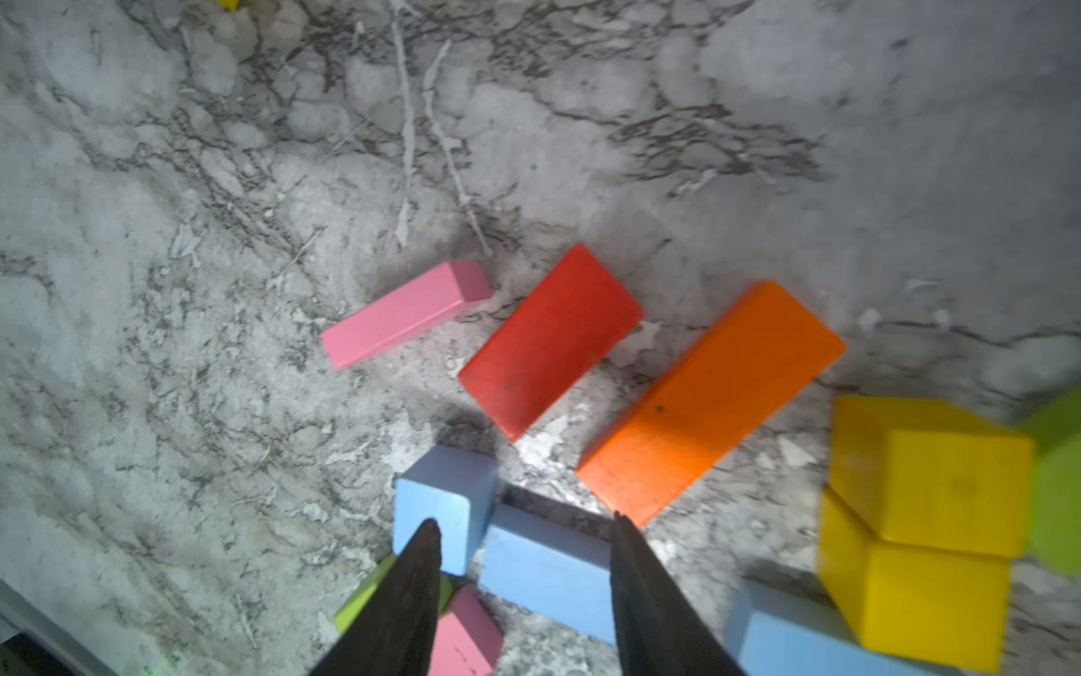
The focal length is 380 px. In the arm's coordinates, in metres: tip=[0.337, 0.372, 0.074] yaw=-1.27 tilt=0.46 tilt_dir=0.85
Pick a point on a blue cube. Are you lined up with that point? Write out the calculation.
Blue cube: at (445, 497)
Where the gripper would land: (567, 449)
Offset right in the picture ≈ -0.041 m
Offset up in the picture ≈ -0.011 m
Picture right, in the arm's axes = (cos(yaw), sin(yaw)) = (cos(-1.27), sin(-1.27)) = (0.296, -0.955)
Picture up, in the arm's axes = (-sin(yaw), cos(yaw)) = (0.955, 0.296)
Move = offset right × picture right + offset up × picture up = -0.041 × (0.296, -0.955) + (-0.011) × (0.955, 0.296) = (-0.023, 0.036) m
New position = tip + move = (0.337, 0.372) + (-0.023, 0.036) = (0.314, 0.408) m
Distance to move = √((-0.023)² + 0.036²) = 0.043 m
Lined up (within 0.02 m)? 0.043 ≥ 0.02, so no
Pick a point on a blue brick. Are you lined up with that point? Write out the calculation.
Blue brick: at (544, 573)
Where the gripper would land: (567, 449)
Offset right in the picture ≈ -0.007 m
Offset up in the picture ≈ -0.042 m
Picture right, in the arm's axes = (cos(yaw), sin(yaw)) = (cos(-1.27), sin(-1.27)) = (0.296, -0.955)
Picture up, in the arm's axes = (-sin(yaw), cos(yaw)) = (0.955, 0.296)
Move = offset right × picture right + offset up × picture up = -0.007 × (0.296, -0.955) + (-0.042) × (0.955, 0.296) = (-0.042, -0.006) m
New position = tip + move = (0.337, 0.372) + (-0.042, -0.006) = (0.295, 0.366) m
Distance to move = √((-0.042)² + (-0.006)²) = 0.042 m
Lined up (within 0.02 m)? 0.042 ≥ 0.02, so no
